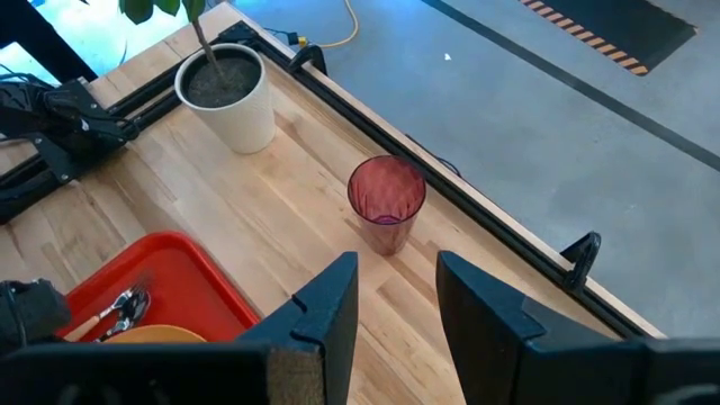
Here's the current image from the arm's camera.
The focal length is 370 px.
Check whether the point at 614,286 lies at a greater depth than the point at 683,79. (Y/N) N
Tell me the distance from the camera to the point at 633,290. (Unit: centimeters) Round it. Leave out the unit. 132
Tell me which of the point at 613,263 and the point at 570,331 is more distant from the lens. point at 613,263
